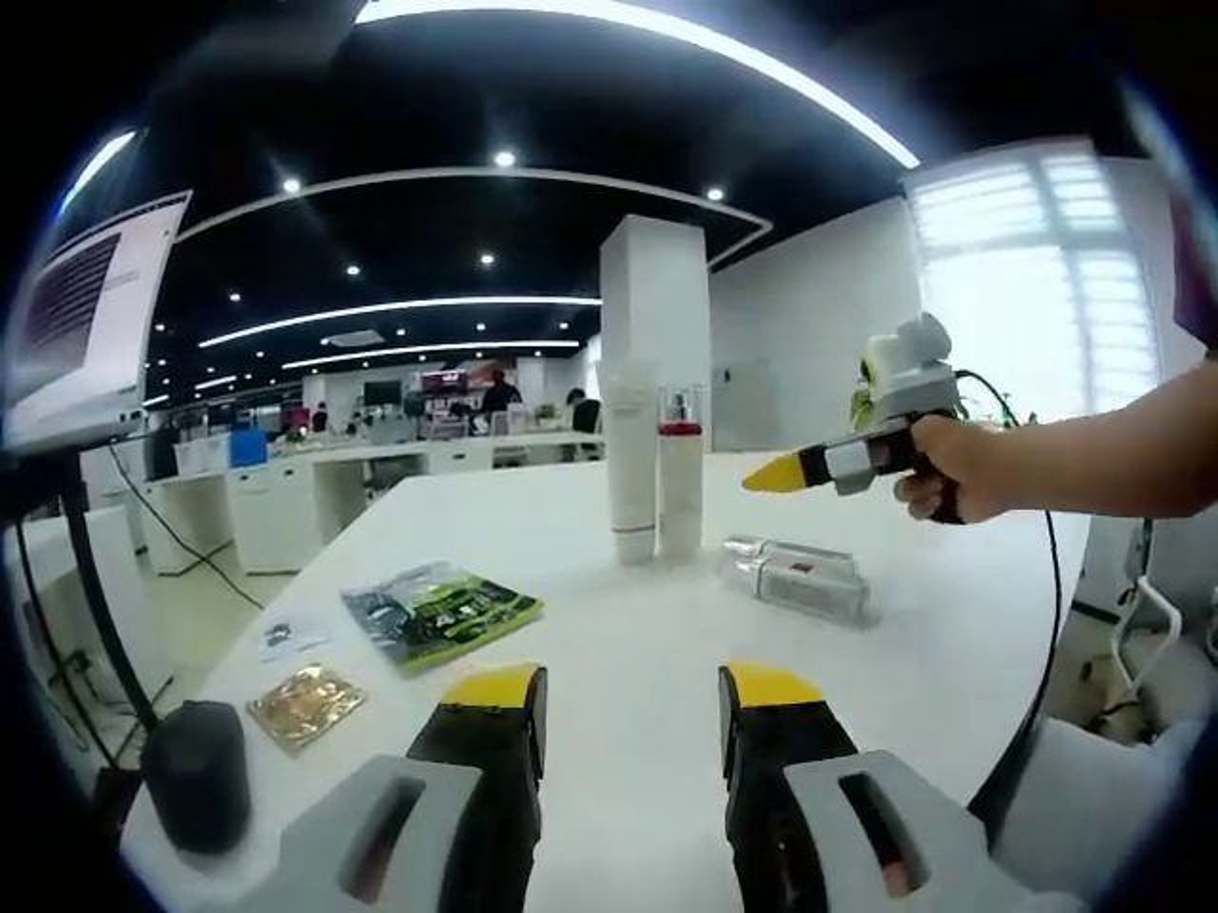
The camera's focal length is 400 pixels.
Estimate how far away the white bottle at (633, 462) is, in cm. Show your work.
Physical span ≈ 4.3 cm
Edges: (607, 465), (654, 461)
Span in pixels = √((654 - 607)² + (465 - 461)²) = 47 px
Distance = focal length · physical span / span in pixels = 400 · 4.3 / 47 = 36.6 cm
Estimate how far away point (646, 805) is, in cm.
11.3
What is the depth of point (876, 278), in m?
2.157
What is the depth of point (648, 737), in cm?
15.3
